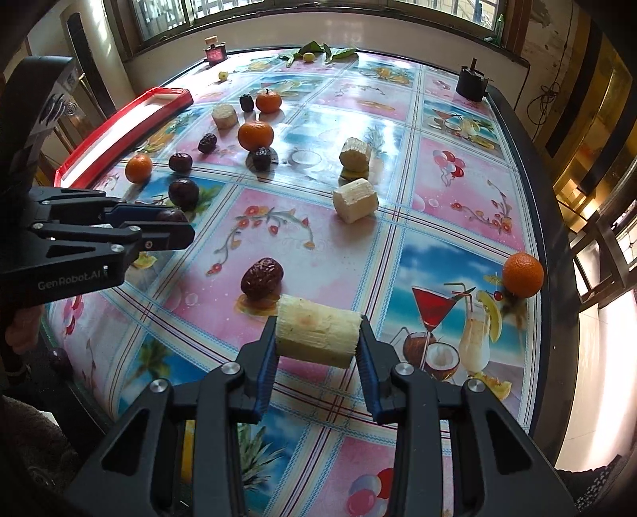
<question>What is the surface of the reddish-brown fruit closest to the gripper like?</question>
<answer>Its skin is dark, shiny and wrinkled.</answer>
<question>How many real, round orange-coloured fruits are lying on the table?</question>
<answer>There are four round orange-coloured fruits on the table.</answer>
<question>In three-dimensional space, how far apart are the red date at (x=262, y=278) and the orange at (x=522, y=275) (inches)? Leave out the unit.</question>
<answer>7.2</answer>
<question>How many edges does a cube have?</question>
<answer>Twelve edges</answer>
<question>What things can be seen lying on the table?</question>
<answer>There are orange citrus fruits, small dark fruits, pale cut chunks, green leaves and a red-rimmed tray.</answer>
